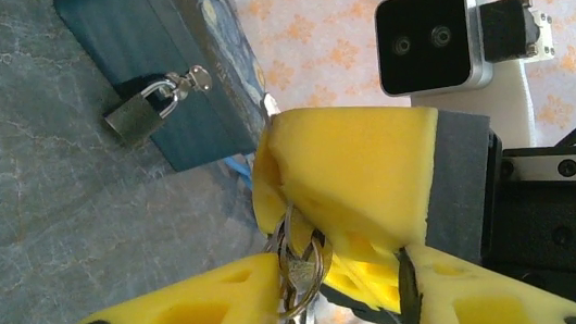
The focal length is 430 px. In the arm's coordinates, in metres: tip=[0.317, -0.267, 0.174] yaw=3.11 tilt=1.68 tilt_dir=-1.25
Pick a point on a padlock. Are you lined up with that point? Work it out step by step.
Padlock: pixel (136, 117)
Spot straight below the gripper: (345, 271)
Error right in the picture: about -0.059 m
Error up in the picture: about 0.199 m
Picture right, in the arm's axes = (cos(yaw), sin(yaw)) = (cos(3.11), sin(3.11)) = (-1.000, 0.032)
Picture up, in the arm's axes = (-sin(yaw), cos(yaw)) = (-0.032, -1.000)
Move = error right * picture right + error up * picture up = -0.059 * (-1.000, 0.032) + 0.199 * (-0.032, -1.000) = (0.053, -0.201) m
New position = tip + move = (0.317, -0.267) + (0.053, -0.201) = (0.370, -0.468) m
Length of the move = sqrt(0.053^2 + (-0.201)^2) = 0.208 m
Lined up (within 0.02 m)? 0.208 >= 0.02, so no
